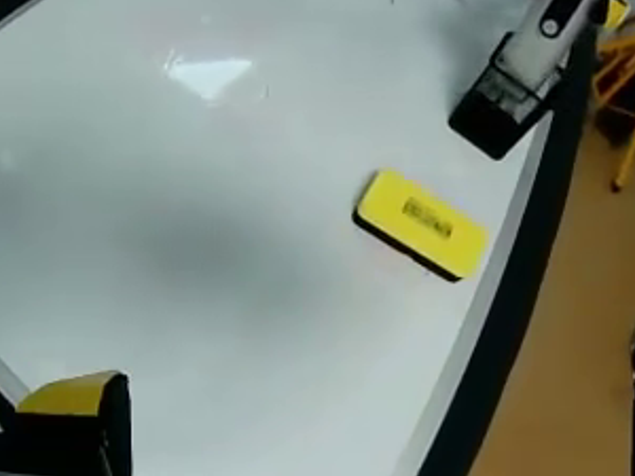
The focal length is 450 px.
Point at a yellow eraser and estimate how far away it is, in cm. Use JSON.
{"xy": [401, 212], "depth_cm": 36.5}
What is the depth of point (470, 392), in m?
0.332
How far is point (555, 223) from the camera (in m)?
0.456
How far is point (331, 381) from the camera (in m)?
0.300
